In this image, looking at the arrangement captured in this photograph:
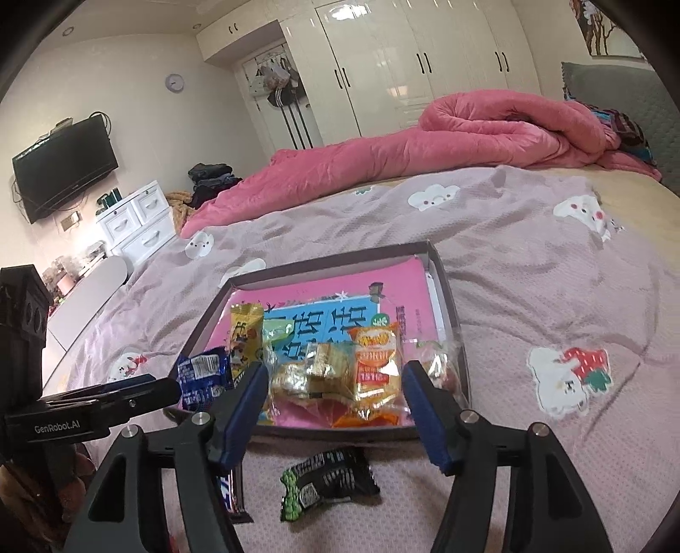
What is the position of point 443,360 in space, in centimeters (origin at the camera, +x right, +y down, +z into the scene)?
(7.0, 4.1, 15.8)

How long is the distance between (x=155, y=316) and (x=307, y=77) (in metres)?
2.60

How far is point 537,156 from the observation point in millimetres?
509

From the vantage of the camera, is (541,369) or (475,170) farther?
(475,170)

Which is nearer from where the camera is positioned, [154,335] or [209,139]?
[154,335]

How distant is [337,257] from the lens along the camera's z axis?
1.116 feet

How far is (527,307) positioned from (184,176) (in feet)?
8.24

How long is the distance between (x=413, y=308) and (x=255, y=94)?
3557 millimetres

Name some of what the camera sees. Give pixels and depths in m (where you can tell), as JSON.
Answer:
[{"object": "rolled pink duvet", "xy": [425, 149], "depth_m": 0.598}, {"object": "black-green pack", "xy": [327, 480], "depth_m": 0.138}, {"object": "TV", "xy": [64, 166]}]

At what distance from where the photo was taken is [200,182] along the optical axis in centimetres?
188.0

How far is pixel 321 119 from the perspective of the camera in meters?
2.16

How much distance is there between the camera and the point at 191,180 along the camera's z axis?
6.378ft

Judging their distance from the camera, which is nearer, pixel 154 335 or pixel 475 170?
pixel 154 335

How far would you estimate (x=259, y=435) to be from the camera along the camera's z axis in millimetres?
194

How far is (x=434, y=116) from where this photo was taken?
2.346 feet

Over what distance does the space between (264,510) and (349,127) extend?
274.1cm

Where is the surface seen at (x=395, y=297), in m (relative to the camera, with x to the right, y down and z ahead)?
(0.065, 0.000, 0.284)

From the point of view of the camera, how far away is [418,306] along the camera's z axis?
262 millimetres
